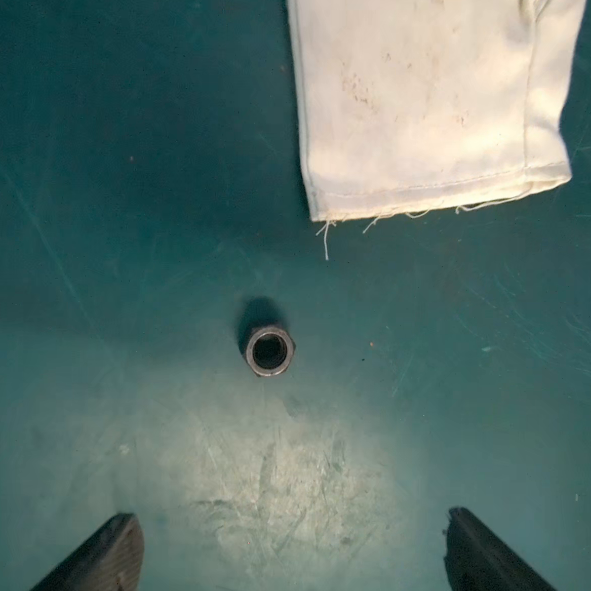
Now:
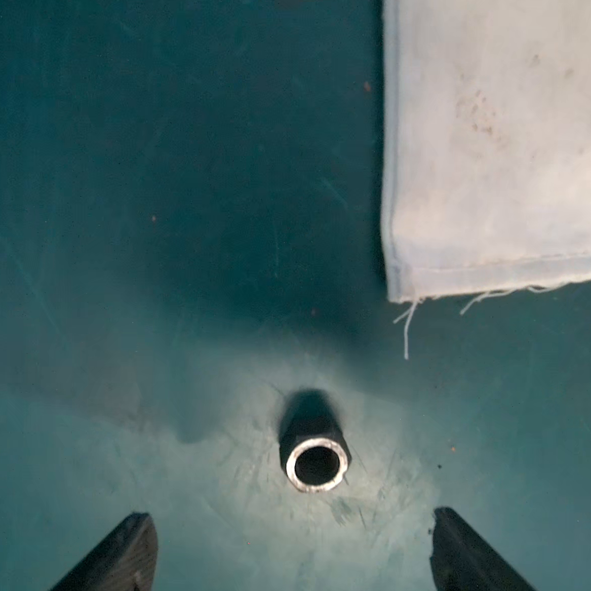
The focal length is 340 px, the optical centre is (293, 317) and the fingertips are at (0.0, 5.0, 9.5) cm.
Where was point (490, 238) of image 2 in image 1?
[375, 174]
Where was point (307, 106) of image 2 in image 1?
[242, 79]
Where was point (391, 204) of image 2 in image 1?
[306, 148]
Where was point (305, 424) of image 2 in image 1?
[258, 322]
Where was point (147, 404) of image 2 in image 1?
[128, 315]
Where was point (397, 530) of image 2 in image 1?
[337, 421]
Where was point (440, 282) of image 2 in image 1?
[345, 204]
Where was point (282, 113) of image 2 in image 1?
[225, 83]
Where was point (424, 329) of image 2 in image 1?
[340, 248]
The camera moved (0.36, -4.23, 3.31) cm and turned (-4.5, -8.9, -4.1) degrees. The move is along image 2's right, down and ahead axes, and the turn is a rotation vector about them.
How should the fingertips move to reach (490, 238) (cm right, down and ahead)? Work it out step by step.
In image 1: (375, 174)
Lens distortion: small, but non-square pixels can throw off triangulation
Estimated depth ≈ 10.0 cm
Right of the camera = (x − centre x) × depth / focal length = (490 − 293) × 10.0 / 340 = 5.8 cm
Down from the camera = (y − centre y) × depth / focal length = (238 − 317) × 10.0 / 340 = -2.3 cm
Offset = (right, down, depth) − fingertips = (5.8, -2.3, 10.0) − (0.0, 5.0, 9.5) = (5.8, -7.3, 0.5) cm
Would the fingertips close on that exact spot? no
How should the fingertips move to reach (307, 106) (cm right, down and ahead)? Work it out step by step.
In image 1: (242, 79)
Lens distortion: small, but non-square pixels can throw off triangulation
Estimated depth ≈ 8.9 cm
Right of the camera ≈ 0.4 cm
Down from the camera ≈ -5.2 cm
Offset = (right, down, depth) − fingertips = (0.4, -5.2, 8.9) − (0.0, 5.0, 9.5) = (0.4, -10.2, -0.6) cm
Would the fingertips close on that exact spot? no
